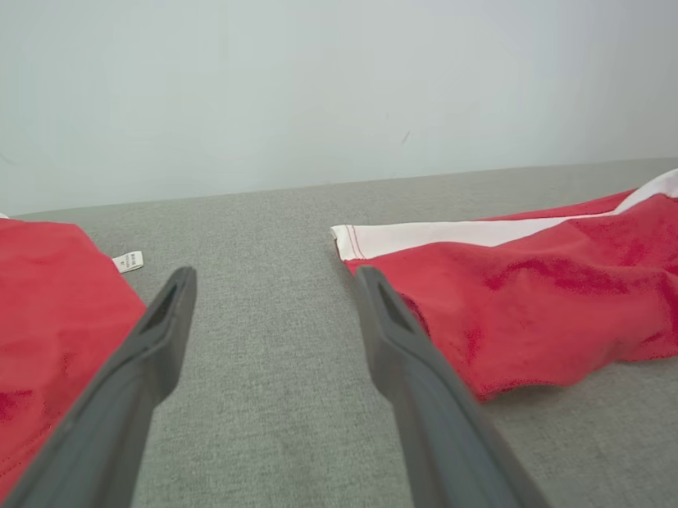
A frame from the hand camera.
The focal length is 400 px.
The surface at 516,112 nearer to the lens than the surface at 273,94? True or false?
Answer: False
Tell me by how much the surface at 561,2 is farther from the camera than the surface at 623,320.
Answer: Around 13.5 inches
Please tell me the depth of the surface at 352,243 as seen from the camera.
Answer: Around 10.7 inches
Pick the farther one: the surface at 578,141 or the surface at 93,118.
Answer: The surface at 578,141
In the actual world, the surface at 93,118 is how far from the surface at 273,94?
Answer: Around 9.2 inches
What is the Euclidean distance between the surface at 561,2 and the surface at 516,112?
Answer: Around 5.8 inches
